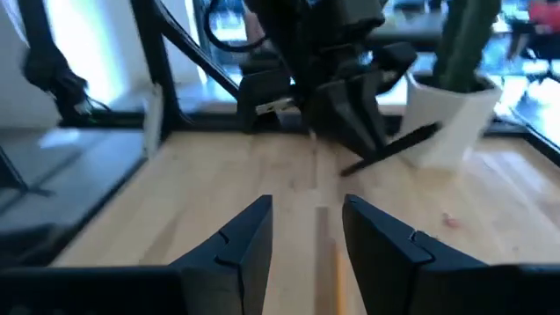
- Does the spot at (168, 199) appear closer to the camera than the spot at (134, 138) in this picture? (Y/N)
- Y
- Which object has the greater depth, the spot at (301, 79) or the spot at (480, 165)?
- The spot at (480, 165)
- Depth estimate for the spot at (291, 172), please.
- 19.3in
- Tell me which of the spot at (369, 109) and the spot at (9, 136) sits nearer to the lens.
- The spot at (369, 109)
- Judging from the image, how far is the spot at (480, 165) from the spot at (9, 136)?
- 127.3in
